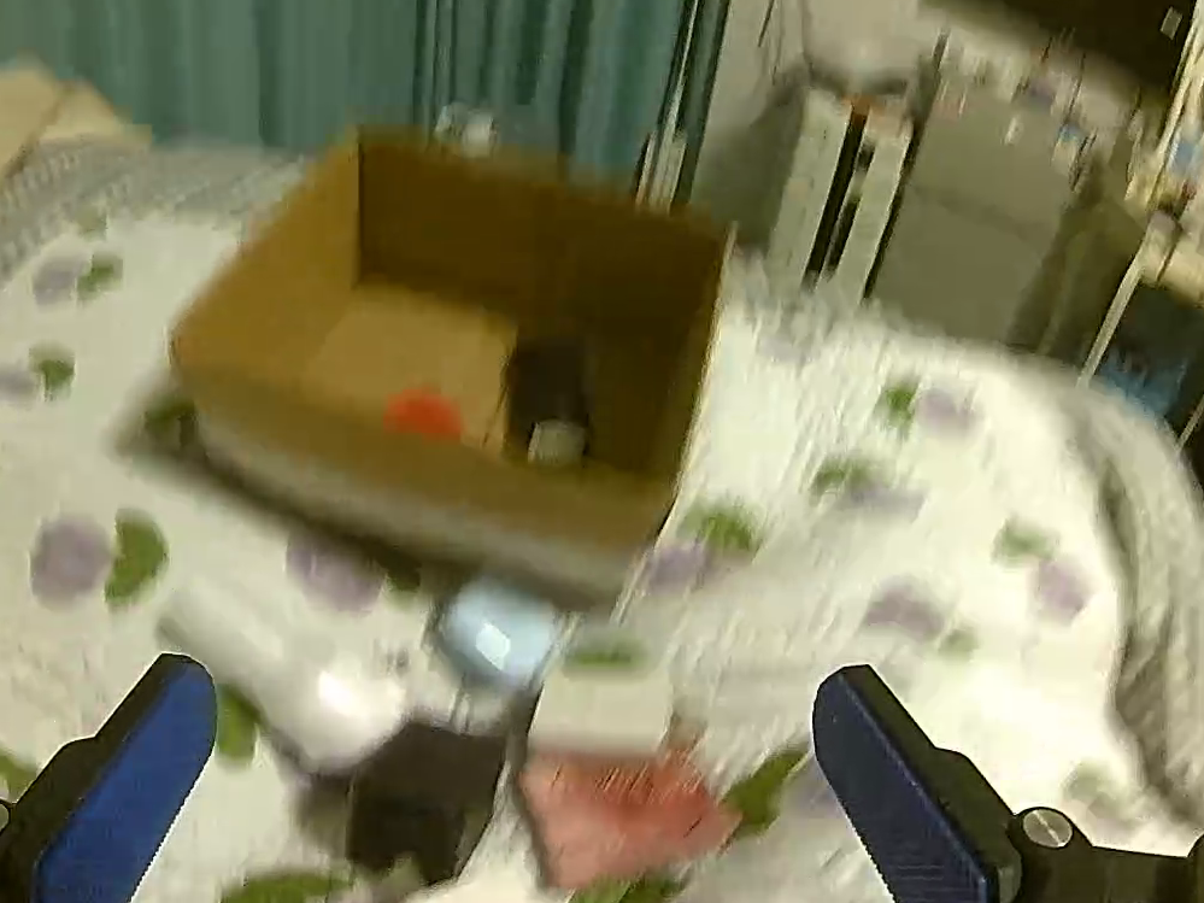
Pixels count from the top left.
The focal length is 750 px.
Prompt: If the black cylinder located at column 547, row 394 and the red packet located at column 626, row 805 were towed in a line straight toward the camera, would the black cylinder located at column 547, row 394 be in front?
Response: No.

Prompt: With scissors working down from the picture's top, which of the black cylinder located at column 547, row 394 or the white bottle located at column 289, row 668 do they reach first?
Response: The black cylinder.

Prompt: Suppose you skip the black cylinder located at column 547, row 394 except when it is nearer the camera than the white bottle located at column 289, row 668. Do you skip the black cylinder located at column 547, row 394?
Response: Yes.

